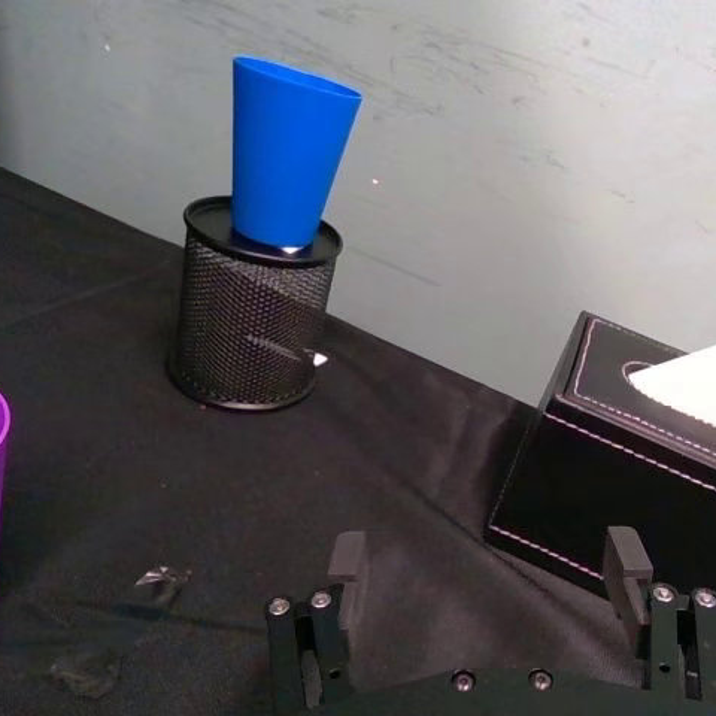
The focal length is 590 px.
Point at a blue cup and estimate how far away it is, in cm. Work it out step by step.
Position in the image: (293, 118)
Edges: (233, 142), (334, 174)
Apparent size = sqrt((334 - 233)**2 + (174 - 142)**2) = 106 px
True size ~ 5.0 cm
Distance from the camera = focal length * true size / apparent size = 590 * 5.0 / 106 = 27.8 cm
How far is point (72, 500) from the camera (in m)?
0.249
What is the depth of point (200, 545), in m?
0.249
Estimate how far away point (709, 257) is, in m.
0.594
